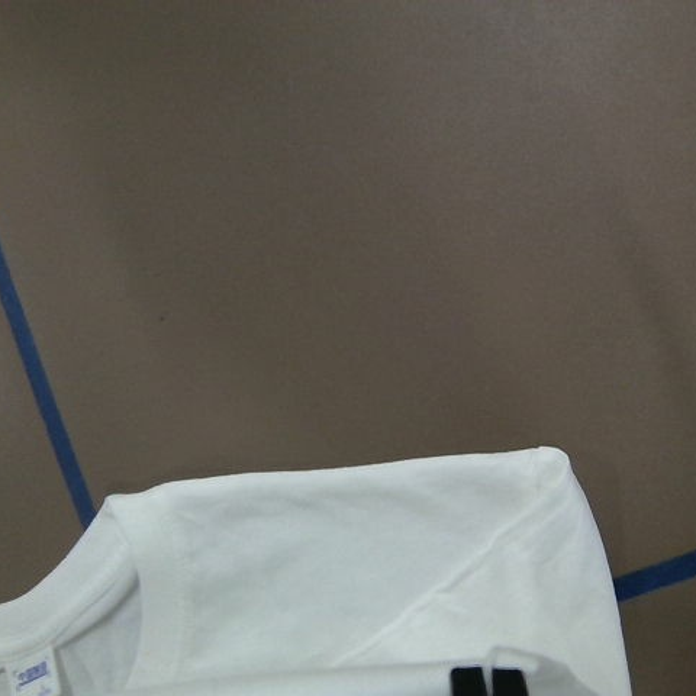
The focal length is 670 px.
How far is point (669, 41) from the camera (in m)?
0.27
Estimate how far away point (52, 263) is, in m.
0.33
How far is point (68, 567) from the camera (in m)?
0.32
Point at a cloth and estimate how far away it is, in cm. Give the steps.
Pixel: (371, 579)
Edge pixels: (52, 572), (608, 572)
Apparent size = 608 − 52 = 556 px
Physical size ≈ 26.0 cm
Depth = focal length × physical size ÷ apparent size = 670 × 26.0 ÷ 556 = 31.3 cm
